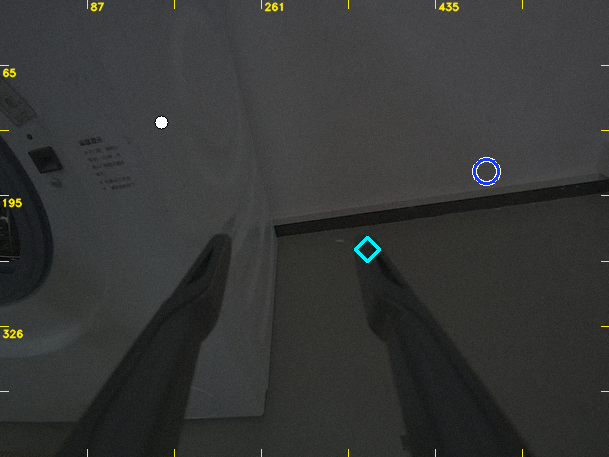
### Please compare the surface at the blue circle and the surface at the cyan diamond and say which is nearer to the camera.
the surface at the cyan diamond

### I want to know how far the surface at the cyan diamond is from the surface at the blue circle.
34.5 inches

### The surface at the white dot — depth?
11.2 inches

